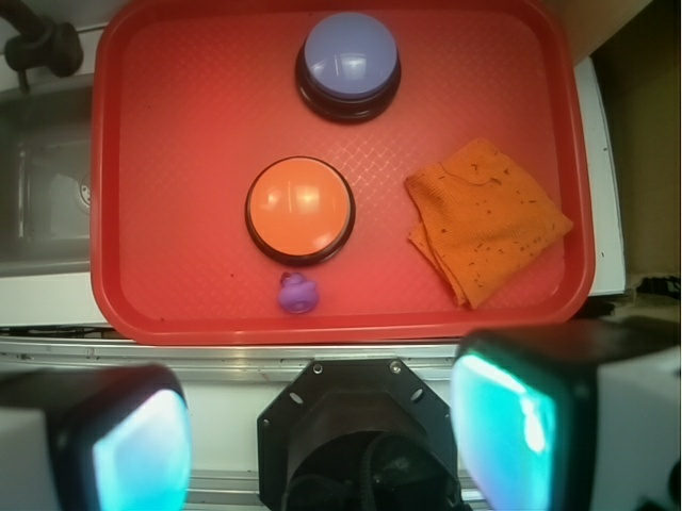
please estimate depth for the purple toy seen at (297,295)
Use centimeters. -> 26.4 centimeters
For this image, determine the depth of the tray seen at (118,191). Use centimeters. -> 28.2 centimeters
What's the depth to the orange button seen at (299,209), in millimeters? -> 257 millimeters
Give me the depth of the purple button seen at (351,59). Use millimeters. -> 261 millimeters
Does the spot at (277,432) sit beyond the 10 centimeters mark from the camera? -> Yep
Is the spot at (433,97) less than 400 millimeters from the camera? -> Yep
